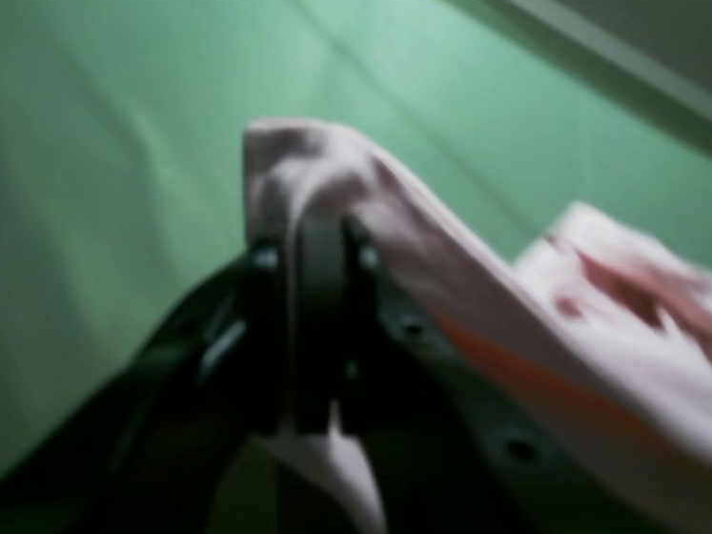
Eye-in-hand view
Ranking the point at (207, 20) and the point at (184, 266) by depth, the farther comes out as the point at (207, 20).
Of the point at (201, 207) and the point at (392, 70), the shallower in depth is the point at (201, 207).
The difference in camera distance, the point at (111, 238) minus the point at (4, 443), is 7.0 cm.
